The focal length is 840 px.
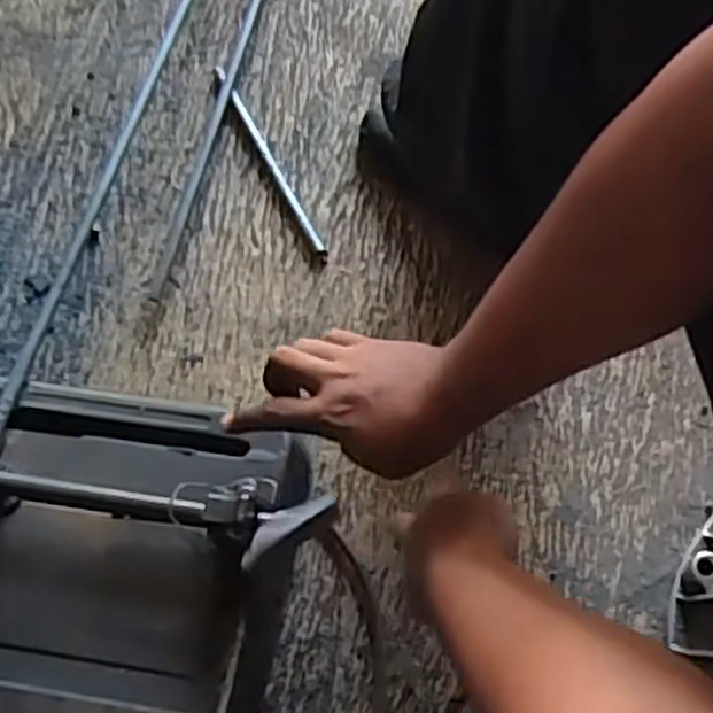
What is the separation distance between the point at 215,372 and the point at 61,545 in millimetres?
200

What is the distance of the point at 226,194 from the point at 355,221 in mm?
131

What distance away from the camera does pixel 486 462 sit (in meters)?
0.709

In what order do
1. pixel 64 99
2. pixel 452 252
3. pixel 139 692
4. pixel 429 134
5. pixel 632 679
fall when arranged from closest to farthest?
pixel 632 679, pixel 139 692, pixel 429 134, pixel 452 252, pixel 64 99

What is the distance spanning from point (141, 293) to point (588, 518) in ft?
1.493

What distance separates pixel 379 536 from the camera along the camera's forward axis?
688 mm

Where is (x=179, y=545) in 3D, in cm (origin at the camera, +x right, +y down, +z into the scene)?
(-12.8, 14.1, 63.3)

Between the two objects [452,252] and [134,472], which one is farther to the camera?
[452,252]

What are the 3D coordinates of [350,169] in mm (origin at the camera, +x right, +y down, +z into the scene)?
(-3, -186, 841)

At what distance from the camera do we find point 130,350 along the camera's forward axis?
78.7 centimetres

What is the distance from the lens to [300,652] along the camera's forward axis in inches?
26.14

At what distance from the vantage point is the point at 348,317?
775 mm

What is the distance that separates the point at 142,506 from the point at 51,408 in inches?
5.16

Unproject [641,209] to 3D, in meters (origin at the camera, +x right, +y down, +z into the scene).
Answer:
(0.115, -0.059, 0.328)

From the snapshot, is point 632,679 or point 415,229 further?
point 415,229

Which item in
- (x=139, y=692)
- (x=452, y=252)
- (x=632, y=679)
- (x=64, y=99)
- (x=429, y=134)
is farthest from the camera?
(x=64, y=99)

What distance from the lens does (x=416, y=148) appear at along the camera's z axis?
70.9 centimetres

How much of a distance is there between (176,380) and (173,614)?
8.94 inches

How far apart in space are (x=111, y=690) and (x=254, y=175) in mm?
486

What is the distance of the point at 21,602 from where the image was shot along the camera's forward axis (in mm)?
637

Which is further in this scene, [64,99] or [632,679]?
[64,99]

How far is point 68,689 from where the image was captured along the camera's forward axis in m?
0.611

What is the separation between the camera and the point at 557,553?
668 mm
